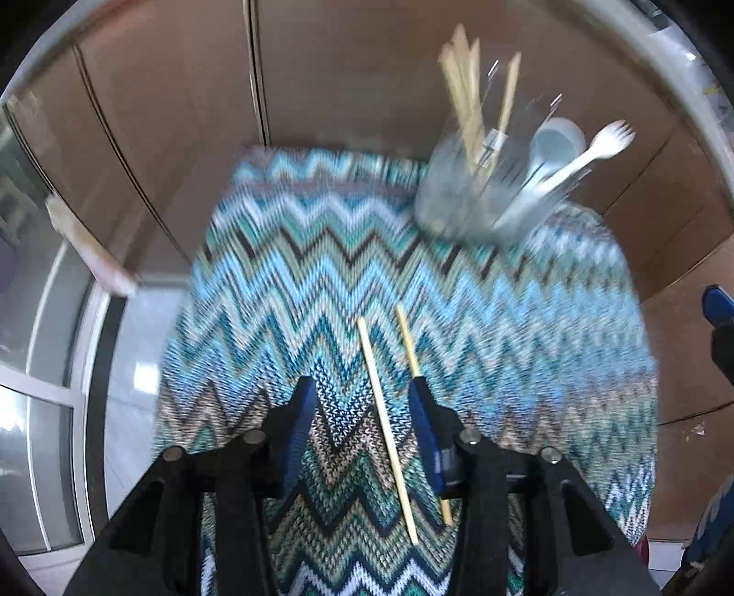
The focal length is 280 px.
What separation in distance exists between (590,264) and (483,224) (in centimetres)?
20.6

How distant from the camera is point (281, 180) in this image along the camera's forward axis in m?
0.274

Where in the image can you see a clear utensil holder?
(477, 202)

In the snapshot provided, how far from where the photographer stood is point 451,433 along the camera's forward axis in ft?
0.242

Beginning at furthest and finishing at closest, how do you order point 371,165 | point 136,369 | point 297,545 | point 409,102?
point 136,369 > point 371,165 > point 409,102 > point 297,545

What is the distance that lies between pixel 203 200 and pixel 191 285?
23.8 cm

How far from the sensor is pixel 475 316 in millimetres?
240

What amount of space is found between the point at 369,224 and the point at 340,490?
0.762 ft

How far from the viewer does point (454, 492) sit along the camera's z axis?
0.200 ft

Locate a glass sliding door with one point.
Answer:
[41, 367]

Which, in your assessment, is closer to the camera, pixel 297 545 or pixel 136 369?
pixel 297 545

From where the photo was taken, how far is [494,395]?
21.4cm

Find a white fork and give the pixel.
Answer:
[592, 154]

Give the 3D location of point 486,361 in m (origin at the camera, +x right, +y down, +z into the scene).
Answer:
(0.107, 0.046, 0.225)

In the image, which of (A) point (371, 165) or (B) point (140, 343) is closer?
(A) point (371, 165)

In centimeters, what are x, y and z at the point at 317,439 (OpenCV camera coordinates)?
(-3.3, 9.5, 18.7)

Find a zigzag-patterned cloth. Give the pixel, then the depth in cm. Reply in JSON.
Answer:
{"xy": [285, 275], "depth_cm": 23.2}

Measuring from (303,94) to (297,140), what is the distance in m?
0.067

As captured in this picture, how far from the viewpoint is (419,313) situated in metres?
0.235

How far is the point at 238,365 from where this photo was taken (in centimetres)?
19.9

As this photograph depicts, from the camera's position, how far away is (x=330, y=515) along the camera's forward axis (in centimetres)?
16.5
